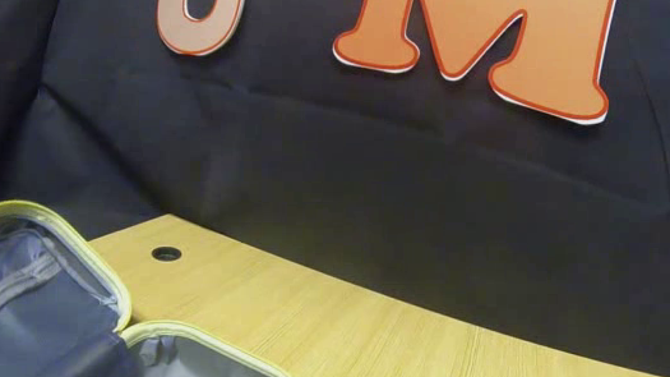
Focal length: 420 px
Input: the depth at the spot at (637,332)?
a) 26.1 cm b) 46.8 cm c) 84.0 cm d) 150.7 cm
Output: b
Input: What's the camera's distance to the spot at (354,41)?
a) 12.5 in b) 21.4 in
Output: b
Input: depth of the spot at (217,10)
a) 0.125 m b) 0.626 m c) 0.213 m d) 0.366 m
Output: b
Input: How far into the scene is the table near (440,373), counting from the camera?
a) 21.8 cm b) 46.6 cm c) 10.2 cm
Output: b
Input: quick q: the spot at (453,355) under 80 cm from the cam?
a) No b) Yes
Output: b
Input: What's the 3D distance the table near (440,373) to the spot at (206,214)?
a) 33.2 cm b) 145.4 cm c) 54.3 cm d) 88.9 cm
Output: c
